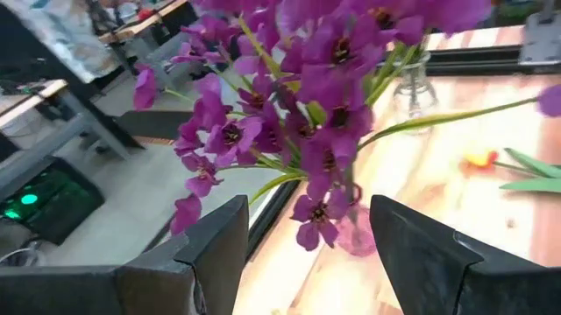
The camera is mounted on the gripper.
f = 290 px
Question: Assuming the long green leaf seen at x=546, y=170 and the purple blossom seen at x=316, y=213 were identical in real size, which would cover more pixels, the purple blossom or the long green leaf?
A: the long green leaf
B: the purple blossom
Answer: B

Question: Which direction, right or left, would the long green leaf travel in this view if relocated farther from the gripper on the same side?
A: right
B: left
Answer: A

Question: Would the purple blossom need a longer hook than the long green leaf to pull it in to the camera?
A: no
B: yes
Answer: A

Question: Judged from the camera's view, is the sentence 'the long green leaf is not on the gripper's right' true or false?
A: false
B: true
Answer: A

